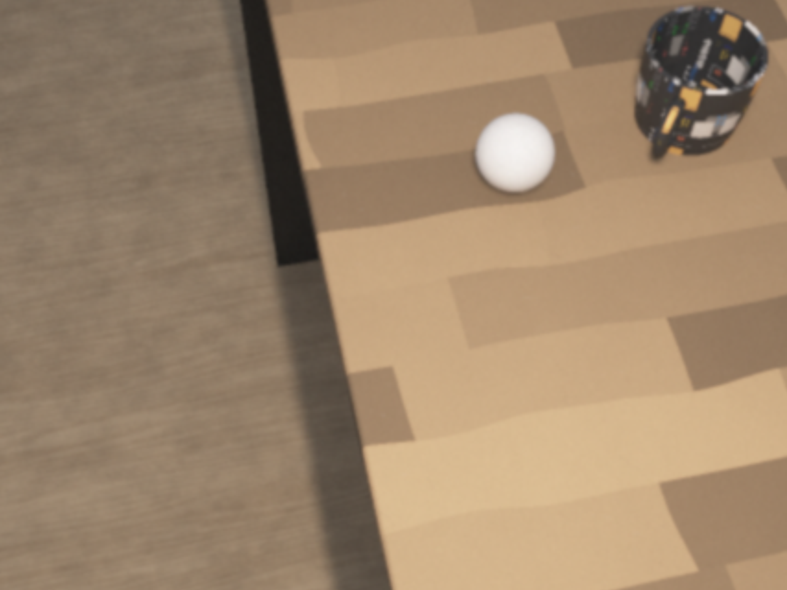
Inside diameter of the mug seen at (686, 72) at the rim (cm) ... 7.9
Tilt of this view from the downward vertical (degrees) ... 32
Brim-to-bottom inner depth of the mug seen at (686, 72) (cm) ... 7.1
